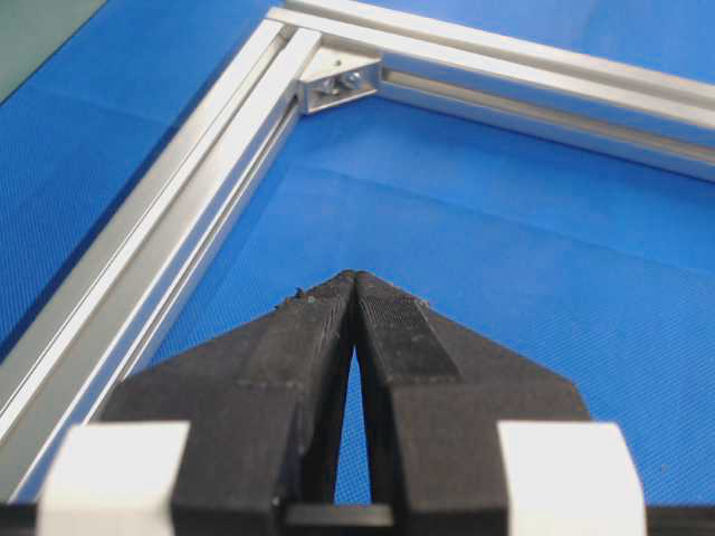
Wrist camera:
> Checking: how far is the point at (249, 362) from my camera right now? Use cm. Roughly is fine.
Around 9 centimeters.
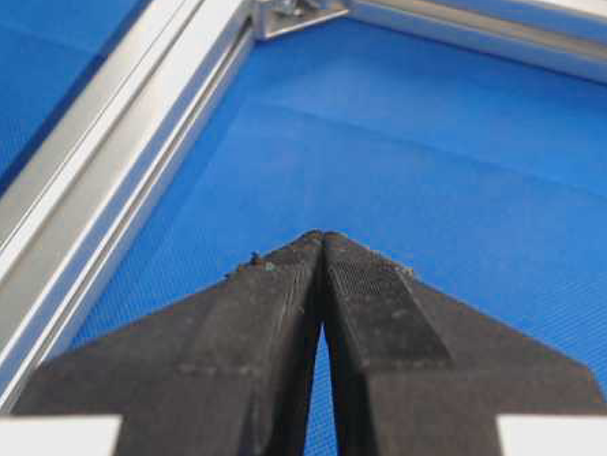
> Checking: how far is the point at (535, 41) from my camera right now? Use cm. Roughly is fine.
Around 32 centimeters.
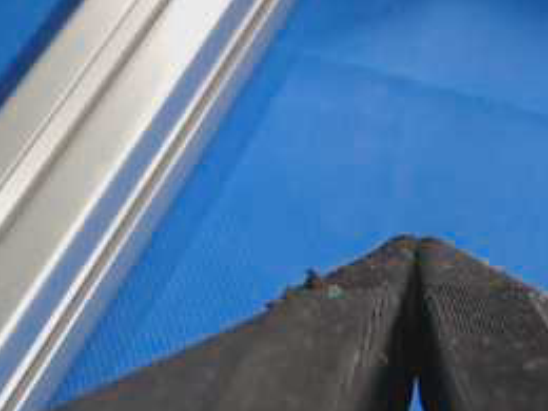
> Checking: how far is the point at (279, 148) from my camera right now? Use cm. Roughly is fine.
Around 30 centimeters.
